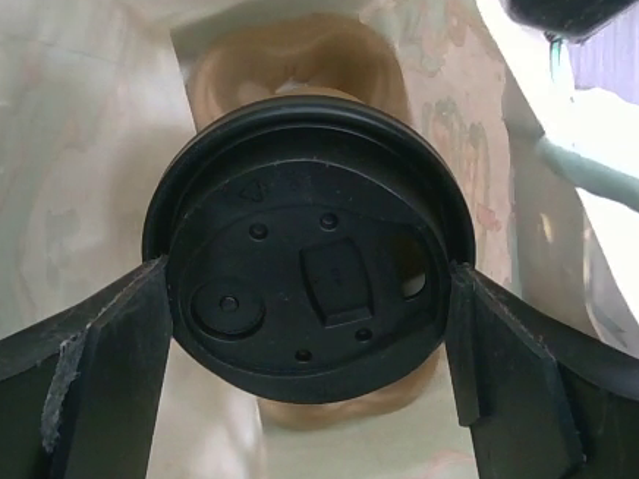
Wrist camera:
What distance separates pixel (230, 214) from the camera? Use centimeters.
13.5 cm
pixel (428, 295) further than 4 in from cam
Yes
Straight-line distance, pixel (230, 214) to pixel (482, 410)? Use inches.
2.8 in
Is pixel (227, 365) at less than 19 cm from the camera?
Yes
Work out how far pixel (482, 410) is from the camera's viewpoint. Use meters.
0.124 m
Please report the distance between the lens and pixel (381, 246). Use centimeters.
13.8 cm
